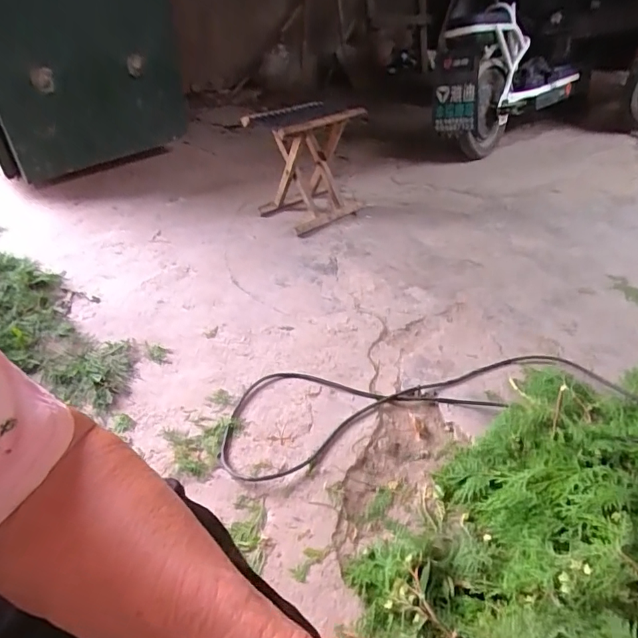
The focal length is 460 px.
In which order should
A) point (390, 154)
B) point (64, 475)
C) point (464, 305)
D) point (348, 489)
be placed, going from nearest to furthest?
point (64, 475) → point (348, 489) → point (464, 305) → point (390, 154)

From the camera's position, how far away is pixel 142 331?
112.2 centimetres

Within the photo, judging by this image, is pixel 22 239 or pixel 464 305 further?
pixel 22 239

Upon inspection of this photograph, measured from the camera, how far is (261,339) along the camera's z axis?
1130 mm

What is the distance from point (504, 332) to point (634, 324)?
1.039 feet

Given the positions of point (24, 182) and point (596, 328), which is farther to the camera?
point (24, 182)

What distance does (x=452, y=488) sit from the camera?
2.671 ft

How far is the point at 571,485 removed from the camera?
0.673 m

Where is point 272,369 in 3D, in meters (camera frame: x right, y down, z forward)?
(-0.106, 0.115, 1.047)

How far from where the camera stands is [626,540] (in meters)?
0.574

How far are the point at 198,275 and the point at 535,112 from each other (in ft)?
6.000

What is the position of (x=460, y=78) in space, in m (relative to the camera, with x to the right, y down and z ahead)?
(0.598, -1.016, 1.940)

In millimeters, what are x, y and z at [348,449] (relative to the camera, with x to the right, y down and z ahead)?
(55, 249, 874)

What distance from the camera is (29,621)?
355 mm

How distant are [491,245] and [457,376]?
56.6 centimetres

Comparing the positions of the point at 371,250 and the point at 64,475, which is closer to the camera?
the point at 64,475

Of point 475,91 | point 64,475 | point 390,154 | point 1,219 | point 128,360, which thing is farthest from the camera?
point 390,154

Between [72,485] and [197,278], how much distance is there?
3.555 feet

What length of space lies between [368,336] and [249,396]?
1.082 feet

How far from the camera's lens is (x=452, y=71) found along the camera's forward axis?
199.9 centimetres

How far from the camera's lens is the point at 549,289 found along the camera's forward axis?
4.099 ft

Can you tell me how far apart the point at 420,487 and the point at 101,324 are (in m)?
0.843

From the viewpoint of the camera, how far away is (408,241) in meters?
1.445
